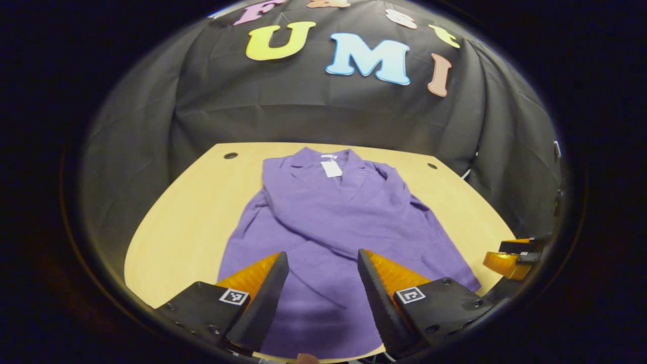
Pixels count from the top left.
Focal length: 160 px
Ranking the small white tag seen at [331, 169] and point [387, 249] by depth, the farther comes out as the small white tag seen at [331, 169].
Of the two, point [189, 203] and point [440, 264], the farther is point [189, 203].
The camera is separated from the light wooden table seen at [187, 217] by 287 mm.
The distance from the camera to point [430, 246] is 273 mm.
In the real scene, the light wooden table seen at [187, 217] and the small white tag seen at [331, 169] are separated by 470 mm, point to point.
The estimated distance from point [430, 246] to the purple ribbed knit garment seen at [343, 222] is 209 mm.
